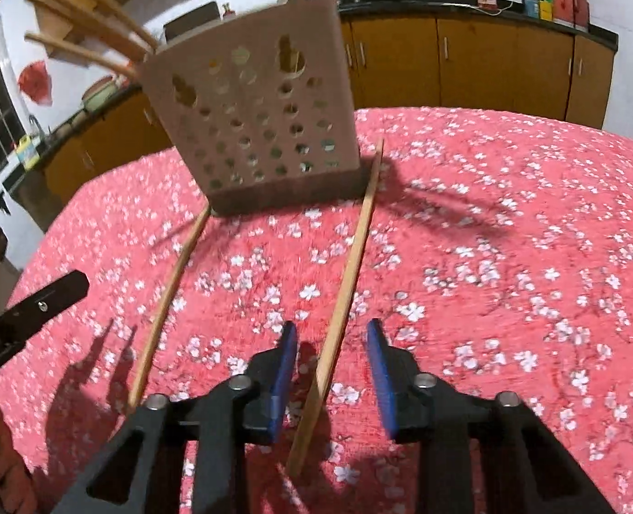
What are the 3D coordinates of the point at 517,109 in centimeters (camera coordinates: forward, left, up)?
(102.3, -101.4, 76.2)

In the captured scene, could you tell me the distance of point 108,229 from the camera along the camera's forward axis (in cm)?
27.2

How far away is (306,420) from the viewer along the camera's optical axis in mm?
108

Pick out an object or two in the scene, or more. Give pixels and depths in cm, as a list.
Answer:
- grey perforated holder (260,116): 15.7 cm

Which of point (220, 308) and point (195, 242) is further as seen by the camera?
point (195, 242)

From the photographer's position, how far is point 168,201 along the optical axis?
26.6 cm

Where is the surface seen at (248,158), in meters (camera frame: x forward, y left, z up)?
(0.182, 0.047, 0.067)

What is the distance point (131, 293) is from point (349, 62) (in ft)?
4.090

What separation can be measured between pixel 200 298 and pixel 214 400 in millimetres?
111

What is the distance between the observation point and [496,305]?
123 millimetres

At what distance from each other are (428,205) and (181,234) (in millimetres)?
196

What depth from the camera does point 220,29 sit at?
108mm

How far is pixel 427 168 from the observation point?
0.681ft

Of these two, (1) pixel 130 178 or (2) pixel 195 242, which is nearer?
(2) pixel 195 242

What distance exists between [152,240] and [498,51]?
4.810 ft

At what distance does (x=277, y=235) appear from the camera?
0.627 feet

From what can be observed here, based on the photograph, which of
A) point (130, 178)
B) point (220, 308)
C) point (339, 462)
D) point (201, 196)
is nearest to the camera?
point (339, 462)

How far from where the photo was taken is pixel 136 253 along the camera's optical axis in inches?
8.74
